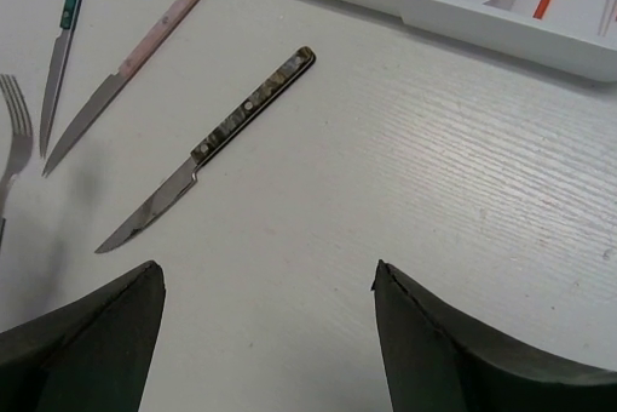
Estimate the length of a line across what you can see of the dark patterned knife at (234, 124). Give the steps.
Real size ~ 22.3 cm
Edges: (110, 251), (310, 49)
Apparent size = sqrt((310 - 110)**2 + (251 - 49)**2) = 284 px
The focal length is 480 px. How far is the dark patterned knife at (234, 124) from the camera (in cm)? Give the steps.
Depth = focal length * real size / apparent size = 480 * 22.3 / 284 = 37.7 cm
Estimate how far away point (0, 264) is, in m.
0.444
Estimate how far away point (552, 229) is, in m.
0.257
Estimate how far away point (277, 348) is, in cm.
31.7
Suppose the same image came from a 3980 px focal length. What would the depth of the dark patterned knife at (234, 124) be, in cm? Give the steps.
Depth = focal length * real size / apparent size = 3980 * 22.3 / 284 = 312.5 cm
